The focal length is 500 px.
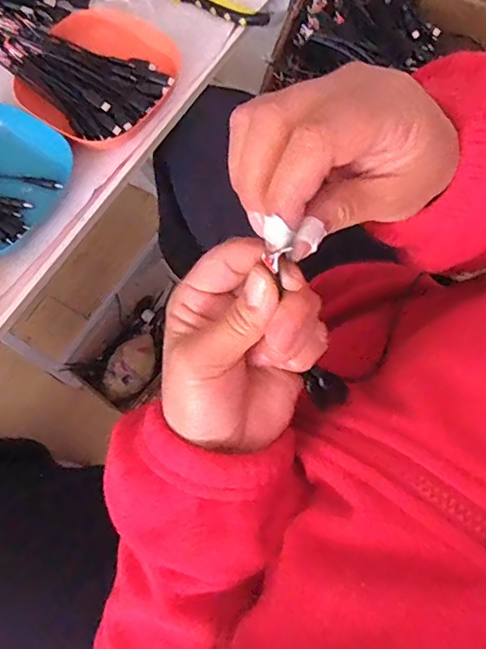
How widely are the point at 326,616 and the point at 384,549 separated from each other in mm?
34

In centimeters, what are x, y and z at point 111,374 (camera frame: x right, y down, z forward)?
(-22.8, 8.5, 86.4)

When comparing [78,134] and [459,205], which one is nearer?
[459,205]

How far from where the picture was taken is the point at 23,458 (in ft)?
2.330

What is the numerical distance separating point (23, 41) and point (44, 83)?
4.4cm

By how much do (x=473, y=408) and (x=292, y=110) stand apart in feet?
0.471

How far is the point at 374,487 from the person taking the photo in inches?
8.75

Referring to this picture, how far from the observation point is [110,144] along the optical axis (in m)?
0.444

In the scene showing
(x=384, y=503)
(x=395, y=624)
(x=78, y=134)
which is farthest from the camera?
(x=78, y=134)

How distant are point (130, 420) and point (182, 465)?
0.045m

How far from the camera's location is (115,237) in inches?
37.76

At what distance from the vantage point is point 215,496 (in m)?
0.242

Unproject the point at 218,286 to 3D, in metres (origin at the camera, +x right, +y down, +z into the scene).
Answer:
(-0.012, -0.019, 0.246)

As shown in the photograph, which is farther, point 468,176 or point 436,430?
point 468,176

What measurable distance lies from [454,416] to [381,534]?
58 mm

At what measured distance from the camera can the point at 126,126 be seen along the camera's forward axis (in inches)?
17.08

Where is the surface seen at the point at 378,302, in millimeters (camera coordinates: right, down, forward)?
(112, -19, 424)

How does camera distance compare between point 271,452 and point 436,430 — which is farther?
point 271,452

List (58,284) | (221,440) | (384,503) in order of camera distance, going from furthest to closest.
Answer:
(58,284) > (221,440) > (384,503)

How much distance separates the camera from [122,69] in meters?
0.463

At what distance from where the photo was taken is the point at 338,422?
26.9 centimetres

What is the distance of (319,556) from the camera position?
22.1cm

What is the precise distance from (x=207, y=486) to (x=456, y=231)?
0.186 metres
